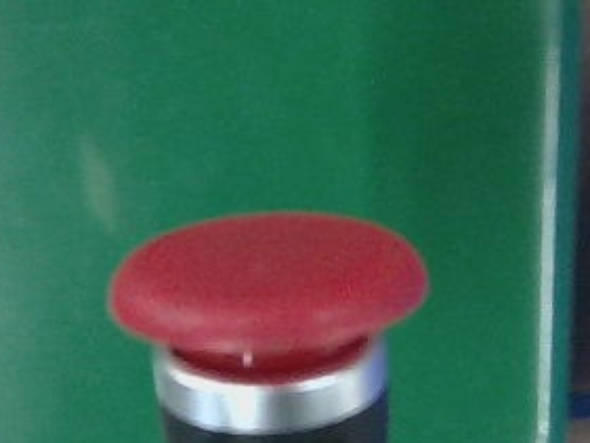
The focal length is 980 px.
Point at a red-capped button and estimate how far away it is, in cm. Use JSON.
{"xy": [271, 292], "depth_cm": 14.1}
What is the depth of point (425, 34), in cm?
23.7
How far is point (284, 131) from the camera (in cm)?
24.1
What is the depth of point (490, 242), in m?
0.249
